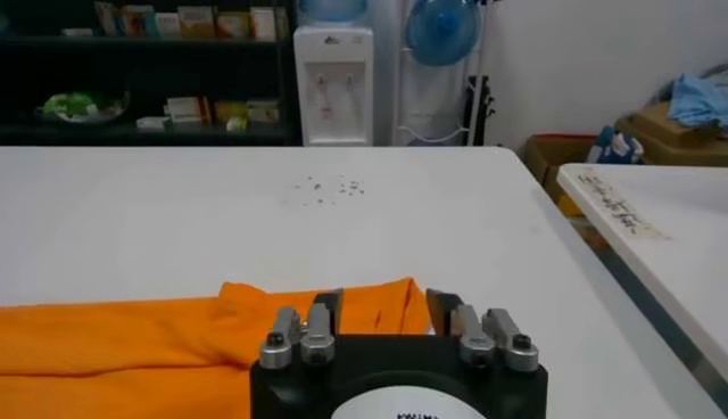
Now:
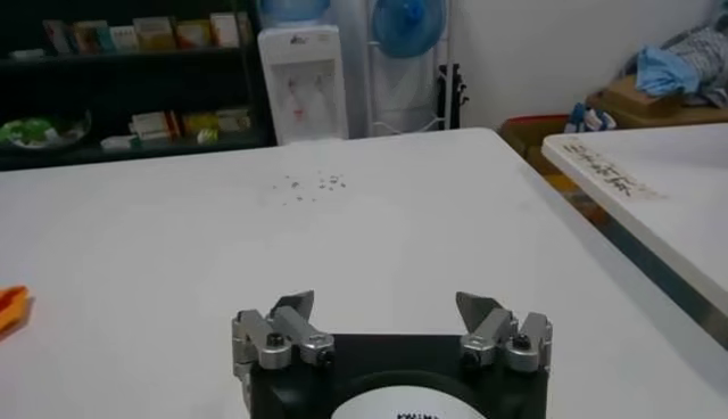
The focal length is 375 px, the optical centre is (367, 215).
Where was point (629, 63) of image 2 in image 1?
[664, 90]
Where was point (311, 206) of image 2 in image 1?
[329, 210]
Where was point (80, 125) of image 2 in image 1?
[119, 103]
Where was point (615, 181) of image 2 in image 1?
[623, 217]
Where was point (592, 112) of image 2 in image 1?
[620, 136]
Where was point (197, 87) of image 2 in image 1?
[231, 76]
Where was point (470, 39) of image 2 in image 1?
[503, 52]
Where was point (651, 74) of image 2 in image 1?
[686, 103]
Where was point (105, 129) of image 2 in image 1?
[141, 109]
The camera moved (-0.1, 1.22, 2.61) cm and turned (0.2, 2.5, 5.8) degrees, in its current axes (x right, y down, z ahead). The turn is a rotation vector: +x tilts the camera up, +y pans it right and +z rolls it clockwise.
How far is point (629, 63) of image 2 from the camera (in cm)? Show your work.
Same point in image 1: (664, 90)
Lens distortion: small
Without the rotation = (664, 90) rotated by (-0.2, -2.5, -5.8) degrees = (625, 68)
Shift in y = 68 - 63 = 5 px, too small to triangulate
Depth ~ 187.1 cm
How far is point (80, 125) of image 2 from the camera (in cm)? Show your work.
Same point in image 1: (119, 103)
Lens distortion: small
Without the rotation = (119, 103) rotated by (-0.2, -2.5, -5.8) degrees = (85, 128)
Shift in x = 85 - 80 = 5 px, too small to triangulate
Depth ~ 168.5 cm
